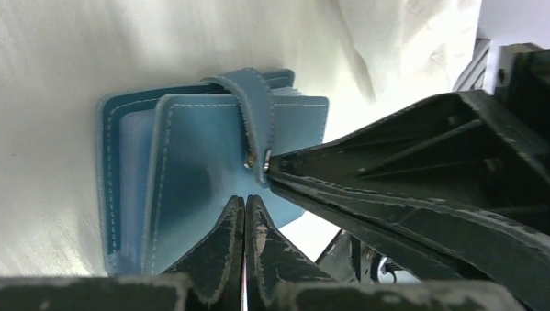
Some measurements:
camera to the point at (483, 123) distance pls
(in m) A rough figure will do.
0.14 metres.
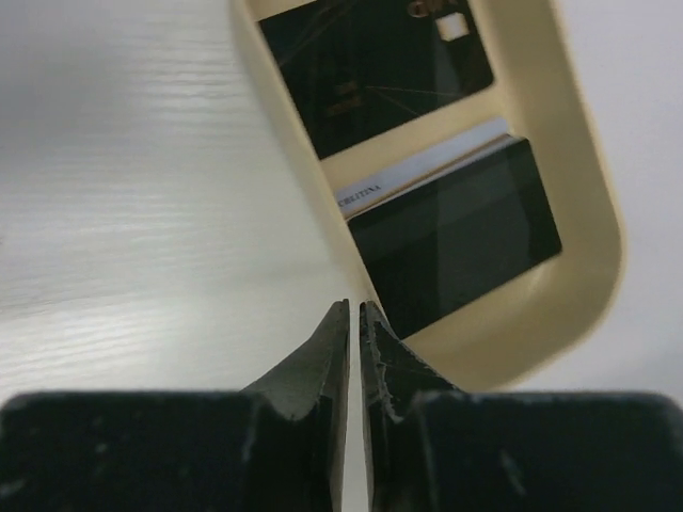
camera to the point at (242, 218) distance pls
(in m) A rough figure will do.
0.18 metres.
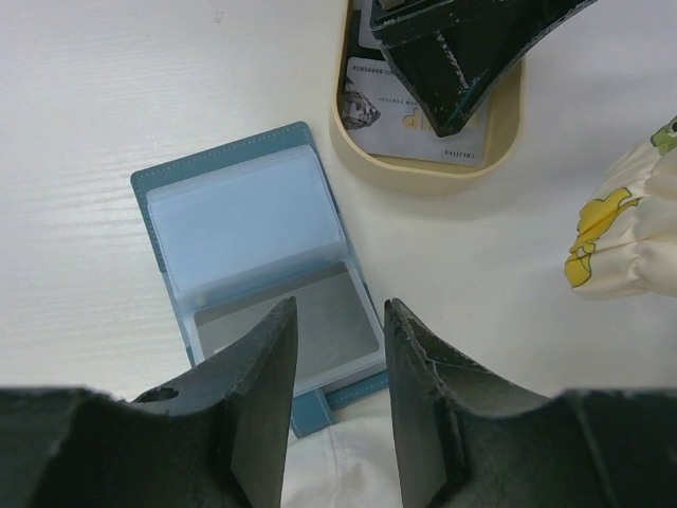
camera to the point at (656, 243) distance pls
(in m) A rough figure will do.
0.12 metres.
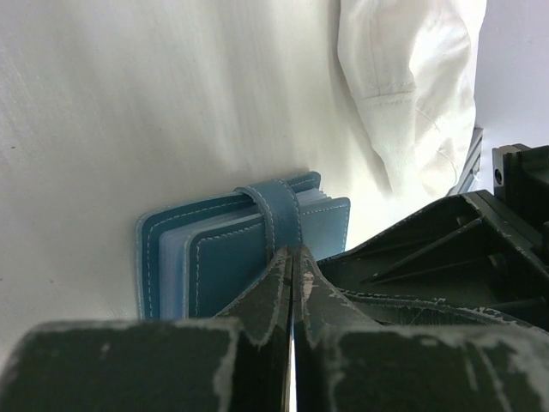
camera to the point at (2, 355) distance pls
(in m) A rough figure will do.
0.10 metres.
